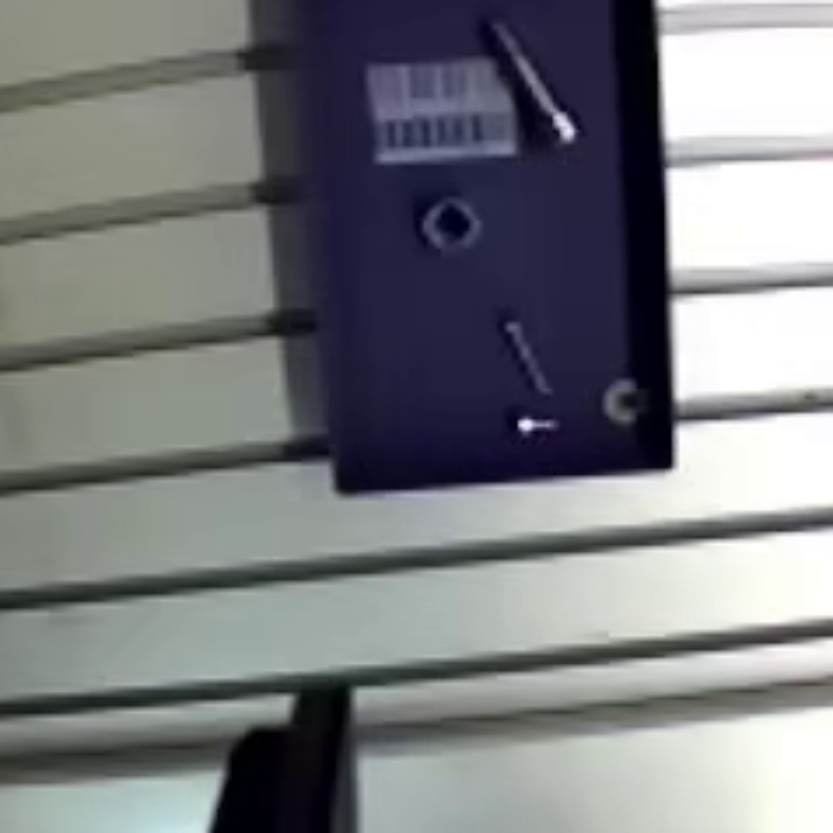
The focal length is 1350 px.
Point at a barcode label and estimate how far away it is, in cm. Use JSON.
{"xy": [439, 117], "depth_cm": 46.0}
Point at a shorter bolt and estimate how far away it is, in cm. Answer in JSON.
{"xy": [526, 351], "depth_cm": 49.0}
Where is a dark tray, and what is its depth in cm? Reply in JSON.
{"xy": [372, 341], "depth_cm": 49.1}
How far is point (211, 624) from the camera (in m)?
0.540
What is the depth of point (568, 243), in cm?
47.9
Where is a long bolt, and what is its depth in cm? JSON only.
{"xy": [533, 82], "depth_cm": 44.7}
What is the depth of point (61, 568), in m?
0.529
